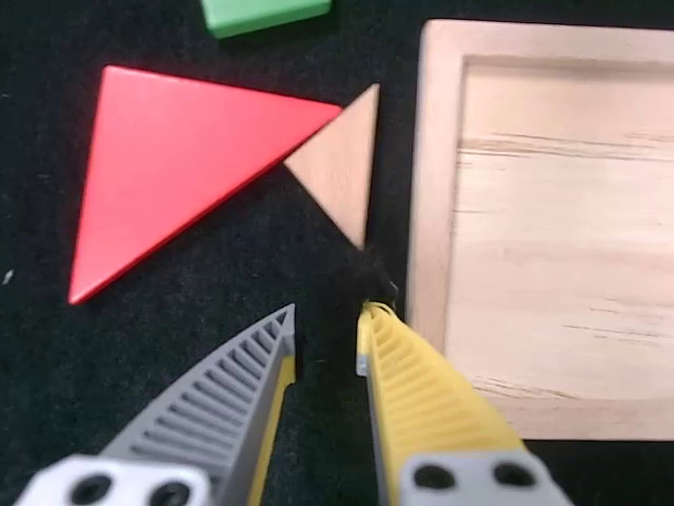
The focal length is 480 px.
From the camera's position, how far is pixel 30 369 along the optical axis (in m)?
0.143

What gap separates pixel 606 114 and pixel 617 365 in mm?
75

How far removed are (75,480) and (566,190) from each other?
14.1 cm

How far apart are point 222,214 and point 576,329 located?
11.2cm

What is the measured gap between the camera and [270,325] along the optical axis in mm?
121

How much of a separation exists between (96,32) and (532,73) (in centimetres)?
12.8

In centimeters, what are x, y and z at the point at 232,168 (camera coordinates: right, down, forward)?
(-2.6, -2.2, 13.2)

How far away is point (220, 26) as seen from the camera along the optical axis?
0.134 metres

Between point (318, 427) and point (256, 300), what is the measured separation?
43 millimetres

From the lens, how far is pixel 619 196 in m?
0.144

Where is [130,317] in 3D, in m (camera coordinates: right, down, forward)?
(-0.058, 0.021, 0.143)

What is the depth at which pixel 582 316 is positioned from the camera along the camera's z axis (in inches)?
5.72

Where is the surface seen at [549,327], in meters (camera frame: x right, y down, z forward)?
(0.067, 0.024, 0.145)

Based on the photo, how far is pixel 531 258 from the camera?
0.475ft

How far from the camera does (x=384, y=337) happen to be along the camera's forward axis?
11.3 cm

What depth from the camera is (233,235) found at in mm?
142

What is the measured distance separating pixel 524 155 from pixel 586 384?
0.072 metres

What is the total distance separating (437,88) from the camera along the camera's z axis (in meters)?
0.140
